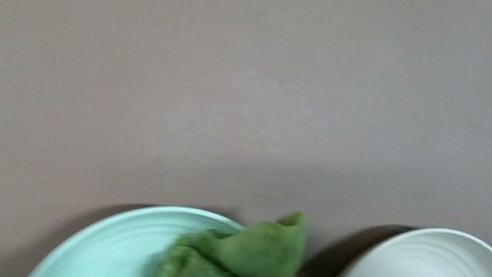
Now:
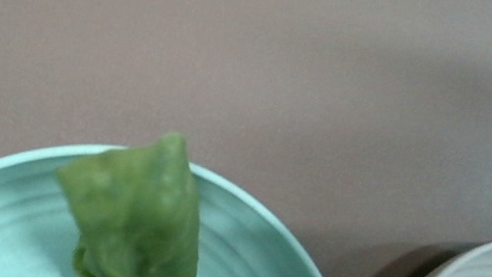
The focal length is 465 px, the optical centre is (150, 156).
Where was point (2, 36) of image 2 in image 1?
[155, 110]
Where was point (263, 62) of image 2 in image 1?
[307, 118]
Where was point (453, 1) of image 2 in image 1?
[450, 65]
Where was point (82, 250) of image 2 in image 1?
[201, 237]
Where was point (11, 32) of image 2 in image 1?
[159, 107]
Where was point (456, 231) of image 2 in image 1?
[426, 225]
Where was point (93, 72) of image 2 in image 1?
[204, 129]
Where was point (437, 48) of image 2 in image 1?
[432, 100]
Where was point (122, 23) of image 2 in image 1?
[222, 97]
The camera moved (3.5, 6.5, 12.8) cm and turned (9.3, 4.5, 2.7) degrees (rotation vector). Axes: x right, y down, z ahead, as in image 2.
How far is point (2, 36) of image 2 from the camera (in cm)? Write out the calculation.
Match in image 1: (155, 110)
Lens distortion: small
With the camera's turn undone = (155, 110) rotated by (-9.3, -4.5, -2.7) degrees = (118, 186)
Parallax in y = 186 - 36 = 150 px
Pixels from centre = 186 - 156 = 30 px
Depth = (focal length · move down - pixels from centre · move ahead) / parallax = (465 · 6.5 - 30 · 12.8) / 150 = (3022.5 - 384) / 150 = 2638.5 / 150 = 17.6 cm
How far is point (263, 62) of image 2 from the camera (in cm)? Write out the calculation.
Match in image 1: (307, 118)
Lens distortion: small
With the camera's turn undone = (307, 118) rotated by (-9.3, -4.5, -2.7) degrees = (267, 187)
Parallax in y = 187 - 62 = 125 px
Pixels from centre = 187 - 156 = 31 px
Depth = (focal length · move down - pixels from centre · move ahead) / parallax = (465 · 6.5 - 31 · 12.8) / 125 = (3022.5 - 396.8) / 125 = 2625.7 / 125 = 21.0 cm
